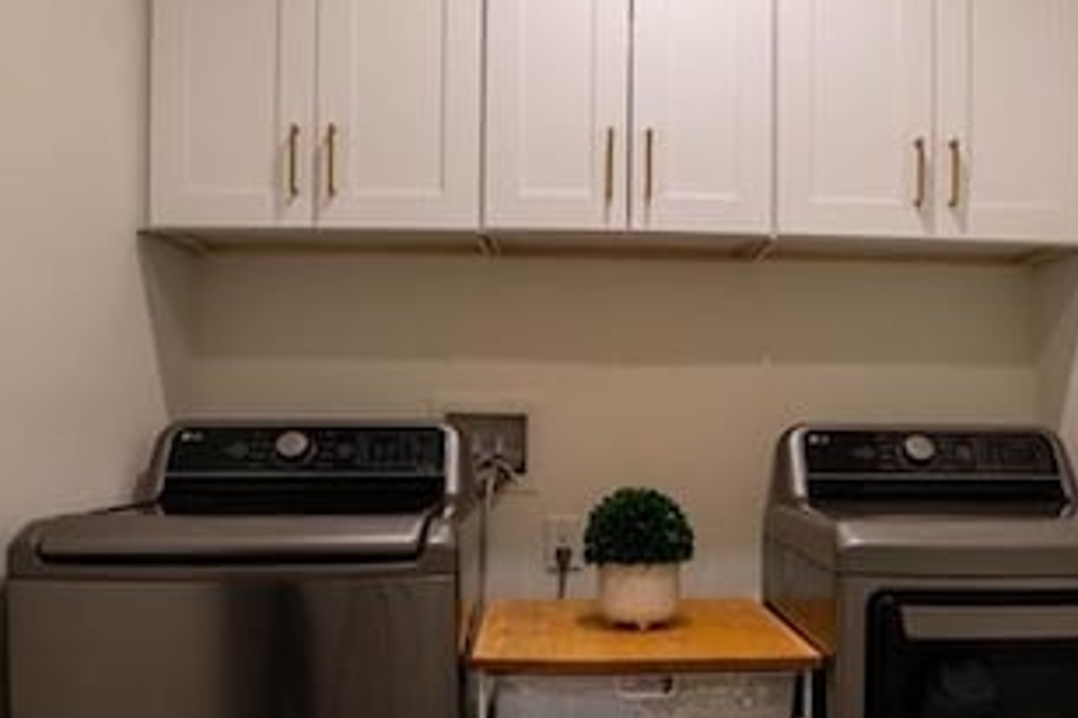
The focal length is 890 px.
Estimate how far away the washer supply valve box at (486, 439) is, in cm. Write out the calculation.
Edges: (445, 418), (528, 418)
Actual size ~ 18.7 cm
Size in the image = 528 - 445 = 83 px
Depth = focal length * actual size / size in the image = 890 * 18.7 / 83 = 200.5 cm
